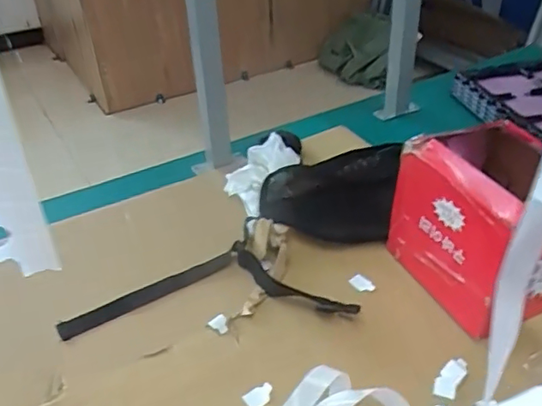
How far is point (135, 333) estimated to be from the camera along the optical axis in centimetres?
54.1

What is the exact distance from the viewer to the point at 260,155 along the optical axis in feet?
2.356

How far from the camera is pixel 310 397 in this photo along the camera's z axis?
45.4 cm

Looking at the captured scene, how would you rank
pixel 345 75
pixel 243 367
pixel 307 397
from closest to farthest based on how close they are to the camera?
pixel 307 397 → pixel 243 367 → pixel 345 75

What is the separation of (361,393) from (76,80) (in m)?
2.453

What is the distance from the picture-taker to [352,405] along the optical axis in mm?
457

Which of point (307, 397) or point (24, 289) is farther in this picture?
point (24, 289)

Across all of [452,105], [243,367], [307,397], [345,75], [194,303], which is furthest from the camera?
[345,75]

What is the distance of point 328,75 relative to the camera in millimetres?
2581

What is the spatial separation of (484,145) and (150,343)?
38.5 centimetres

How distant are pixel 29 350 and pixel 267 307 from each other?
230 mm

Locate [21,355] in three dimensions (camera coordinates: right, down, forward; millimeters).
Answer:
(-232, 142, 520)

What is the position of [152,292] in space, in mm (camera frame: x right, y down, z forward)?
(-126, 95, 589)

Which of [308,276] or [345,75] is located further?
[345,75]

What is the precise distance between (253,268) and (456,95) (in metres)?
0.484

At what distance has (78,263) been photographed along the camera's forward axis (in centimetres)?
60.5

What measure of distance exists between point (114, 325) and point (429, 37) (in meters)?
2.444

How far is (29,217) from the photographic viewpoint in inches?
10.49

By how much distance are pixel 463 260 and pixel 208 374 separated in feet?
0.850

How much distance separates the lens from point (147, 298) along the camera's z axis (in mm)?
587

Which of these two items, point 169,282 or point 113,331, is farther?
point 169,282

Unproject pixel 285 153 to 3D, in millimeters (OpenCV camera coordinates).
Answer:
(19, -65, 726)

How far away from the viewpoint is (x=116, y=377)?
502mm
